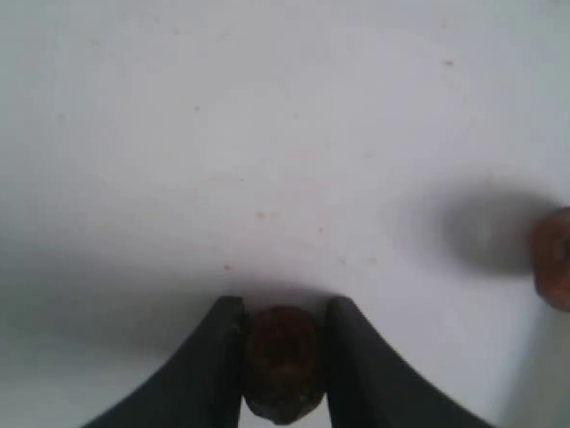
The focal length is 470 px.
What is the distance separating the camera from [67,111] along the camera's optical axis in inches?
4.16

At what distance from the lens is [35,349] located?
0.412 feet

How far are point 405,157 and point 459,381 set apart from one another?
6.3cm

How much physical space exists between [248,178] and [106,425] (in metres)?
0.059

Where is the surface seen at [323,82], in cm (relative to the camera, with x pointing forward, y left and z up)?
(10.2, -0.8, 2.9)

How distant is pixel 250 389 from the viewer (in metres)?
0.105

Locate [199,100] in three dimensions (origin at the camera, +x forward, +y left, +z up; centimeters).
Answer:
(10.4, 1.9, 2.5)

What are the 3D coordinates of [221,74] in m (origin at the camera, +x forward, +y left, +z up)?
(0.102, 0.014, 0.030)

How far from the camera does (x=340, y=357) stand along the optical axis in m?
0.099

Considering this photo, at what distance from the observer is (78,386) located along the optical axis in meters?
0.129

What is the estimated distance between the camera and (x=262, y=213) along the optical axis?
112mm

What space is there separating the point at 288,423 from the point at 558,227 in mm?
73

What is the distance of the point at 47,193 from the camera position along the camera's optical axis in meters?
0.112

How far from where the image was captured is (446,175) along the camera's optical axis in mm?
108

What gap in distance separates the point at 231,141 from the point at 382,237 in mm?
42

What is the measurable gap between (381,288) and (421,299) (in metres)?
0.011

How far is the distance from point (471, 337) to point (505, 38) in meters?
0.072

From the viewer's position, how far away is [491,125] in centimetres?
10.5

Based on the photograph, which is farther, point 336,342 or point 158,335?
point 158,335
